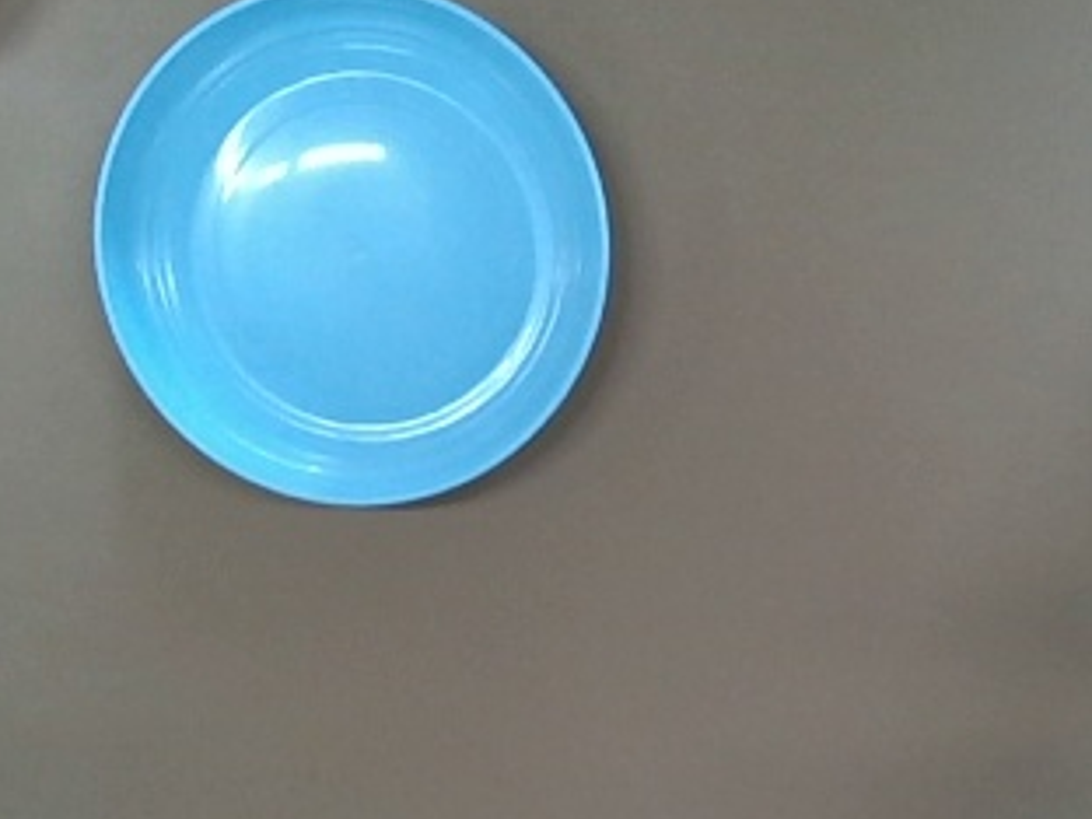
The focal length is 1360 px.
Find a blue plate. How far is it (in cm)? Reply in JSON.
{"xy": [348, 197], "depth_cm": 53.4}
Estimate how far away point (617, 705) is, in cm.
57.4
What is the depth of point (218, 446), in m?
0.541
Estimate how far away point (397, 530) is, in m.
0.563
